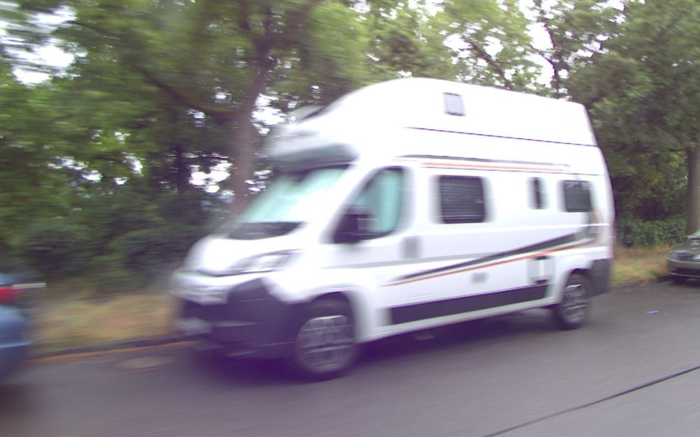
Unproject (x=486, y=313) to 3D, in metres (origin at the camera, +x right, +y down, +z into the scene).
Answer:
(1.66, 1.10, 6.68)

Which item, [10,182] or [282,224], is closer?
[282,224]

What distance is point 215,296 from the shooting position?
481 cm

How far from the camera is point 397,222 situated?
5.53 metres

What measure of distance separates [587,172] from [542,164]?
1069 mm

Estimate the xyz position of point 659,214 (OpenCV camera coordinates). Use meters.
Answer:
(13.25, -0.16, 23.69)

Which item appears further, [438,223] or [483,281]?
[483,281]

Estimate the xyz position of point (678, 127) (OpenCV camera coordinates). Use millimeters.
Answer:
(9138, -2439, 15409)

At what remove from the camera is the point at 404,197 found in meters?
5.61

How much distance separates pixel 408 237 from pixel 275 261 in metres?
1.56

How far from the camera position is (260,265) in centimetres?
483

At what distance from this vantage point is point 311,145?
5.61 metres

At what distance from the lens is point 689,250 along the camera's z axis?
475 inches

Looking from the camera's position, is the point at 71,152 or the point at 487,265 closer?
the point at 487,265

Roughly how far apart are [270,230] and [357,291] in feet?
3.31

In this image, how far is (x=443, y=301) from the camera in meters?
5.84

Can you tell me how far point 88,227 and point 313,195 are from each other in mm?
7960

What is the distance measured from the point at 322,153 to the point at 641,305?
6.39 meters

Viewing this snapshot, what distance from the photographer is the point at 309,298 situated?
5.02m

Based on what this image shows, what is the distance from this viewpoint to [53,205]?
1135cm

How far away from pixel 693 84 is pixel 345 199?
36.4 feet

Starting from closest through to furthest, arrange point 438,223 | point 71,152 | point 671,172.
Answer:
point 438,223 → point 71,152 → point 671,172

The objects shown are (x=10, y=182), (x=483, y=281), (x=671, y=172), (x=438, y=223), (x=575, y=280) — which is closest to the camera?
(x=438, y=223)
